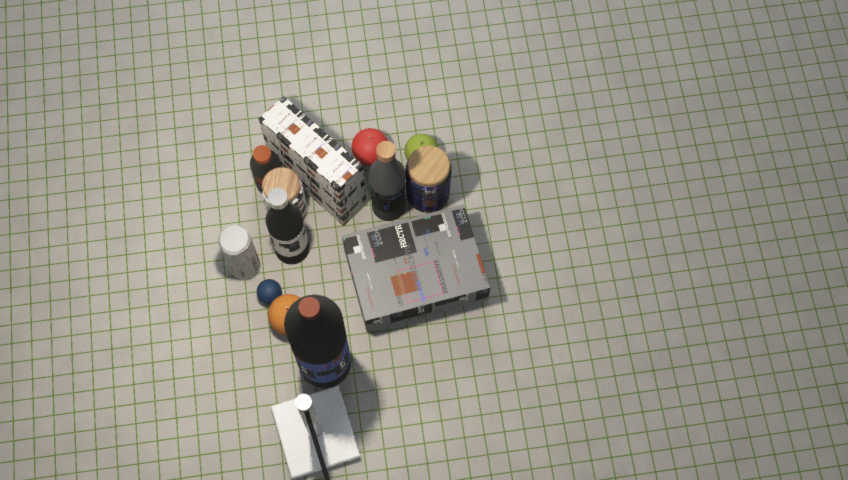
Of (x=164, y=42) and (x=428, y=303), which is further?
(x=164, y=42)

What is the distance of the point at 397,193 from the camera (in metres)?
1.889

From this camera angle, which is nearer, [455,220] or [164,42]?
[455,220]

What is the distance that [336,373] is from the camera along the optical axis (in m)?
1.823

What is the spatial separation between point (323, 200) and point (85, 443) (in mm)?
561

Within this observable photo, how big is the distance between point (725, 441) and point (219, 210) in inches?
37.24

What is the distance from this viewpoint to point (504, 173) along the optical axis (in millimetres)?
2027

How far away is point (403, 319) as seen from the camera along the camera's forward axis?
6.272 feet

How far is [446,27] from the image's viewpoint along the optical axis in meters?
2.132

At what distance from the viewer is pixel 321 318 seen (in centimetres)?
163.5

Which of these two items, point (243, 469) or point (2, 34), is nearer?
point (243, 469)

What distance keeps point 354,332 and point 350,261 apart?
0.123 metres

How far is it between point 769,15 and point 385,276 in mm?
905

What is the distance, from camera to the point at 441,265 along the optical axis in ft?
6.218

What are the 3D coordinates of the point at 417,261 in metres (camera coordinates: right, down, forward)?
(-0.011, 0.036, 1.897)

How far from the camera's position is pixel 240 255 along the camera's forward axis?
6.032 ft

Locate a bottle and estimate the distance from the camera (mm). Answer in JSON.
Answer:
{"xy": [318, 340], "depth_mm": 1655}

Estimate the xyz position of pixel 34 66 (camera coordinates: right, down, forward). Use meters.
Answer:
(-0.719, -0.320, 2.095)
